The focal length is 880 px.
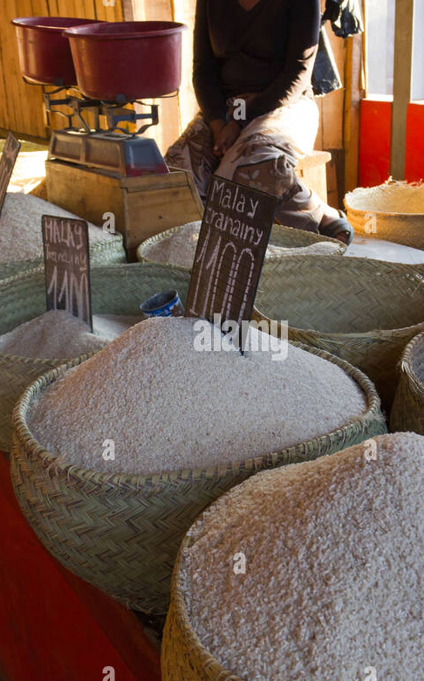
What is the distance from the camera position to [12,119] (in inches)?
253

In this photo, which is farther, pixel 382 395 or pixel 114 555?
pixel 382 395

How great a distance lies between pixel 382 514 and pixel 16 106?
19.9 feet

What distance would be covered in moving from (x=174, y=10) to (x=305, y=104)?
67.9 inches

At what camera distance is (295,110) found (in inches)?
117

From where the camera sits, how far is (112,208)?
2.07m

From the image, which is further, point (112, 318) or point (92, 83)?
point (92, 83)

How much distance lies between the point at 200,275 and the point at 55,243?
407 mm

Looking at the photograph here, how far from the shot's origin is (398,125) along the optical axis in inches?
173

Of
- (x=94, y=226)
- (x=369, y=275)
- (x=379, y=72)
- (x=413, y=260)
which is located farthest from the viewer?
(x=379, y=72)

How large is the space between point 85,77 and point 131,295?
0.73 metres

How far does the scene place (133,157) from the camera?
209cm

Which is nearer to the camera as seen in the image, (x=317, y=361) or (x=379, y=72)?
(x=317, y=361)

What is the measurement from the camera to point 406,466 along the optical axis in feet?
2.28

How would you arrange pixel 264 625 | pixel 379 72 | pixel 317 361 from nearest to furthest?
pixel 264 625 → pixel 317 361 → pixel 379 72

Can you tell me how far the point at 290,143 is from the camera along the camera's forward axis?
2.82 metres

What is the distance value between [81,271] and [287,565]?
31.1 inches

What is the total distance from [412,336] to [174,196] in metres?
1.04

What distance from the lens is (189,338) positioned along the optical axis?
1035 millimetres

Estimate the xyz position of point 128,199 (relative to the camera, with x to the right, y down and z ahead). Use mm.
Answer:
(-187, -315, 2002)

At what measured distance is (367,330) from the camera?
1524mm

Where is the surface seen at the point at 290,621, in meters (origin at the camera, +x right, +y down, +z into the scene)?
(0.06, 0.20, 0.62)

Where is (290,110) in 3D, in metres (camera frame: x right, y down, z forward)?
(0.26, -0.76, 2.94)
